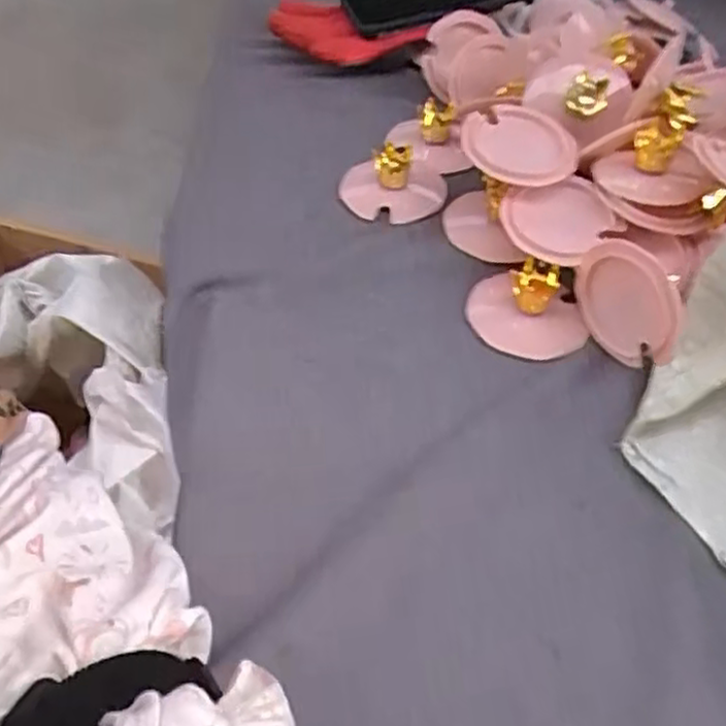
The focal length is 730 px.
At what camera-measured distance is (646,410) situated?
0.40 meters

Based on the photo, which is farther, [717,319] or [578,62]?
[578,62]

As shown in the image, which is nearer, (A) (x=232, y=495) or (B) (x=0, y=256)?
(A) (x=232, y=495)

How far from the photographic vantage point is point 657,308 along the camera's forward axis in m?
0.41

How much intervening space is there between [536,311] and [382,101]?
1.060 ft

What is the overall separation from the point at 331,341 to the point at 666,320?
203mm

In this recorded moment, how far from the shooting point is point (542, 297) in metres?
0.45

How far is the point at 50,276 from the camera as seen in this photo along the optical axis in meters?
0.89

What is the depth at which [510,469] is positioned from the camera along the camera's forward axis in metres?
0.38

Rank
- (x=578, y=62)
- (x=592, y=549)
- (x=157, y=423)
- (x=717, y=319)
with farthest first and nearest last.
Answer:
(x=157, y=423), (x=578, y=62), (x=717, y=319), (x=592, y=549)

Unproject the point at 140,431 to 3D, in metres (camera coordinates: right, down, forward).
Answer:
(-0.206, 0.063, 0.672)

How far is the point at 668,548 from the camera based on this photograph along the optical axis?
364 mm

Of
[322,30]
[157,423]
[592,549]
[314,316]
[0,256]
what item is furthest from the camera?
[0,256]

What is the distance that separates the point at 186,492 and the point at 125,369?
1.092ft

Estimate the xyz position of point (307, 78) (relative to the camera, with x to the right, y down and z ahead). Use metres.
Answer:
(-0.051, -0.264, 0.674)

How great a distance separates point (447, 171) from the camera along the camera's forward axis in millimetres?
572

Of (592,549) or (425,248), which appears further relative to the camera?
(425,248)

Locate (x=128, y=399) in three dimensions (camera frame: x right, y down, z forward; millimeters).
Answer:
(-212, 33, 655)

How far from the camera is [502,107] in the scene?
0.51m

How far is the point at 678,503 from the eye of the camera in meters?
0.38

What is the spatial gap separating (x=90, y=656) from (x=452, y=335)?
0.30 meters

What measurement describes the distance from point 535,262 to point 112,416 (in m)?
0.43

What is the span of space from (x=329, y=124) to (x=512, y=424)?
0.42 m
